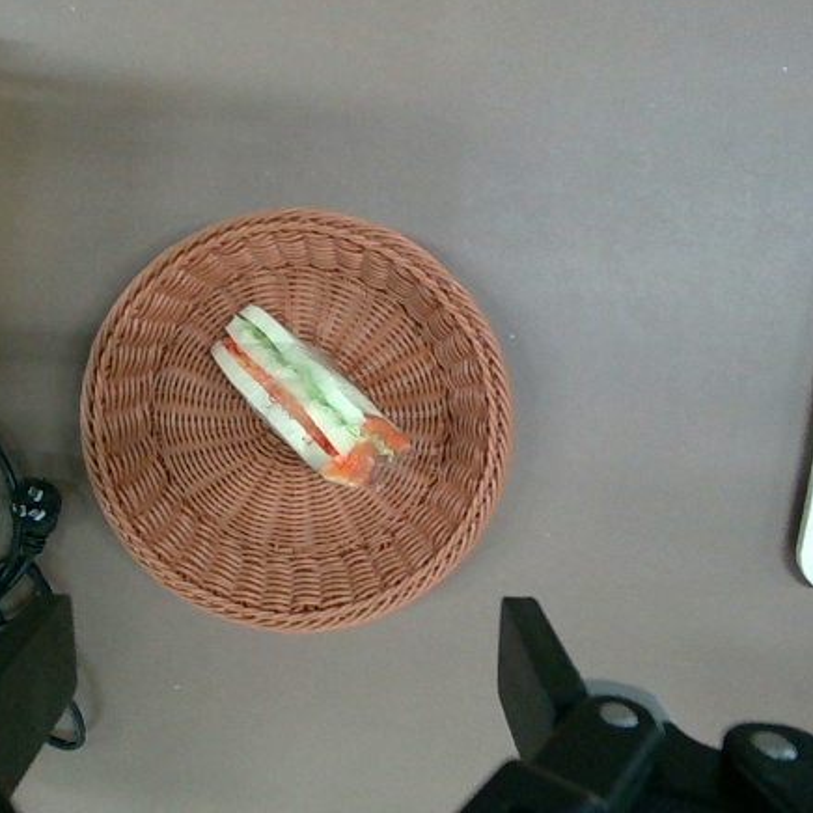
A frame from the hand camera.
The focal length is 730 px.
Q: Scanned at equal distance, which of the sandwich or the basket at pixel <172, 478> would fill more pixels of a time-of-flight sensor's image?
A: the basket
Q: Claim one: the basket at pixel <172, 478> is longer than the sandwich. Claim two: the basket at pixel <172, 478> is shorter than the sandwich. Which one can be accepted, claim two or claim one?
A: claim one
